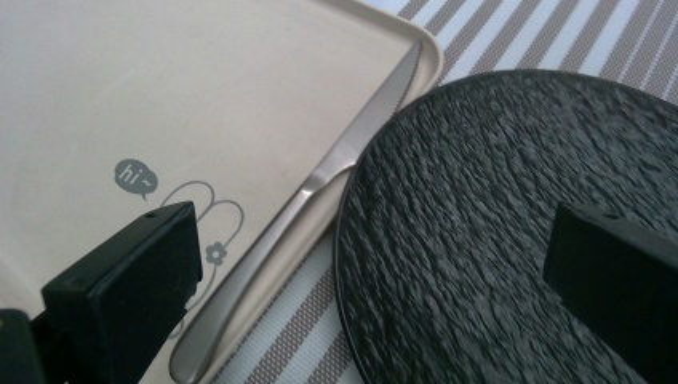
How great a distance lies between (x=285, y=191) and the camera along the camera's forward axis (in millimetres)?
196

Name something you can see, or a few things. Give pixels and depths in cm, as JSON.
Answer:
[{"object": "knife", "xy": [320, 175], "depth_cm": 19.8}, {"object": "plate", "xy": [494, 232], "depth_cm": 16.4}]

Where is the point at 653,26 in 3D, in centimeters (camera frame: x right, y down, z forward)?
(21.1, -11.1, 23.3)

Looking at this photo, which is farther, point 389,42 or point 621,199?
point 389,42

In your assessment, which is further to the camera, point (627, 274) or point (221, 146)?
point (221, 146)

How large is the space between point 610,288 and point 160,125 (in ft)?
0.765

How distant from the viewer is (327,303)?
0.560 ft

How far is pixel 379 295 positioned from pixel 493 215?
0.068m

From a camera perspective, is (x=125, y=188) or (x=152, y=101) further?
(x=152, y=101)

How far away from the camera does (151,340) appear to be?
70mm

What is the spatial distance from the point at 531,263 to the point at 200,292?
0.159 m

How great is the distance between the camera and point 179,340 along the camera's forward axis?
16.4 cm

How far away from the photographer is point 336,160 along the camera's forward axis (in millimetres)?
202

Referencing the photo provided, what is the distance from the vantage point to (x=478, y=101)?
0.189 meters

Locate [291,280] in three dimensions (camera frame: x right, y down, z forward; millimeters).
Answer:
(-24, 45, 176)

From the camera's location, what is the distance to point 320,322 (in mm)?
167

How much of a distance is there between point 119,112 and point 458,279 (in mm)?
228

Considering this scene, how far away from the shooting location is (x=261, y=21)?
0.836 feet
